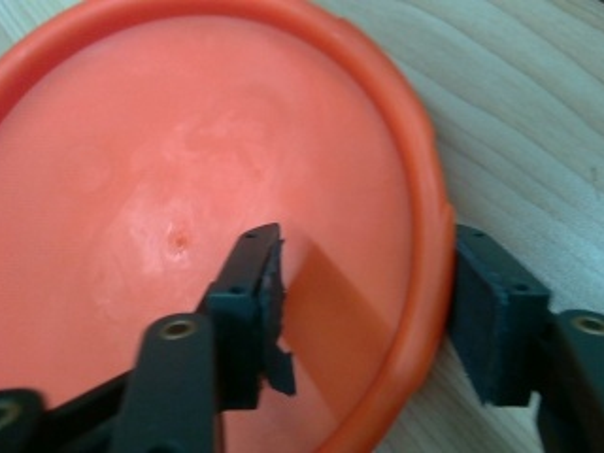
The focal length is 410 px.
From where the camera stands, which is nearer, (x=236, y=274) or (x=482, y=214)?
(x=236, y=274)

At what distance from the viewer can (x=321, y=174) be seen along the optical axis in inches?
3.83

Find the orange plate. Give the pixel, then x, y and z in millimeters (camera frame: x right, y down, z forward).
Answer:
(163,216), at (-34, -3, 105)

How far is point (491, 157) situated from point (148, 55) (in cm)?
10.2

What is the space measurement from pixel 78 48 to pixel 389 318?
0.12 meters

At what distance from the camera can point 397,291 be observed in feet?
0.28

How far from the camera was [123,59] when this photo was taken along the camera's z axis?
122 mm

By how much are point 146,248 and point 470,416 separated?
0.09 m

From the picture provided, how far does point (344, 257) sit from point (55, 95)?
3.92 inches

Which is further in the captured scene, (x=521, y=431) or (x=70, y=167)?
(x=70, y=167)

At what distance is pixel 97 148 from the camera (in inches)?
4.59

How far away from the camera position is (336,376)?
0.284 feet

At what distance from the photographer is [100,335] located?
4.00 inches

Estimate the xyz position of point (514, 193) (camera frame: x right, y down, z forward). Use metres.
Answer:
(0.059, -0.009, 0.109)

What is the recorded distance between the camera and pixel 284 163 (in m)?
0.10

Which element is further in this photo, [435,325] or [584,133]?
[584,133]

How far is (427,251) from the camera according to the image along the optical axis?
8.0 cm

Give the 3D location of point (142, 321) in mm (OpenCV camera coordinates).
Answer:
(-38, 23, 100)
